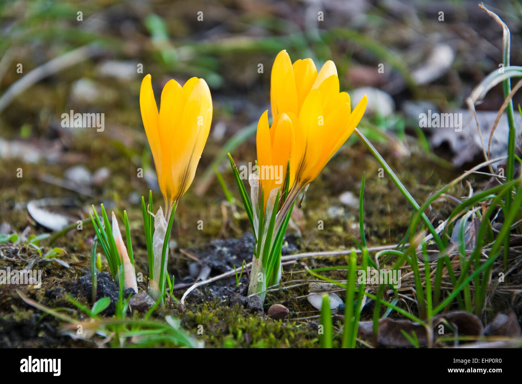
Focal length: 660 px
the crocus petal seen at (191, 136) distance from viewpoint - 21 centimeters
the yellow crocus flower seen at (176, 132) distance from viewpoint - 21 centimeters
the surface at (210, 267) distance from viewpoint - 27 centimeters
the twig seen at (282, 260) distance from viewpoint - 26 centimeters
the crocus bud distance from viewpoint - 22 centimeters
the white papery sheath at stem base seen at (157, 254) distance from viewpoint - 22 centimeters
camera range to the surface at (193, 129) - 21 centimeters
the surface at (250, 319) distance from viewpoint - 22 centimeters
